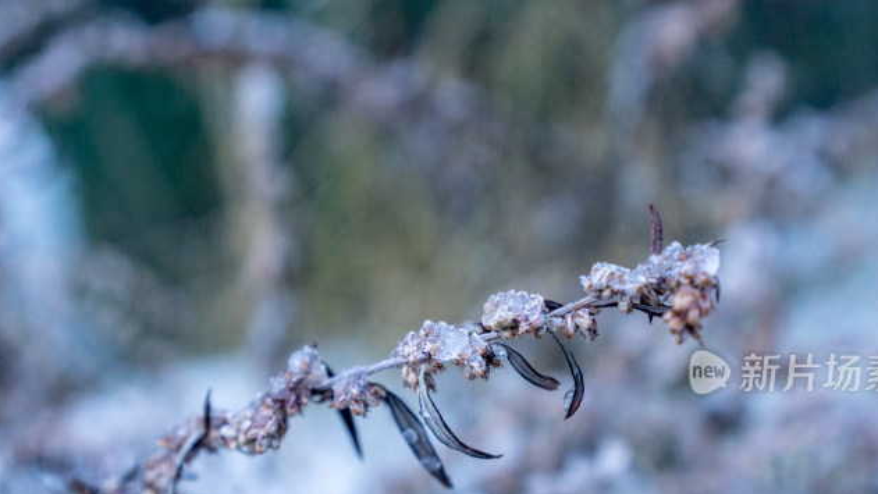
Operator: how far the surface at (477, 363) from the frost-covered bud at (440, 351)
Robot: 0.8 cm
Operator: From this vantage point, how far off is the surface at (464, 345)?
Robot: 19.3 cm
Operator: As seen in the photo, which lies farther from the camera: the surface at (162, 482) or the frost-covered bud at (440, 351)?
Robot: the surface at (162, 482)
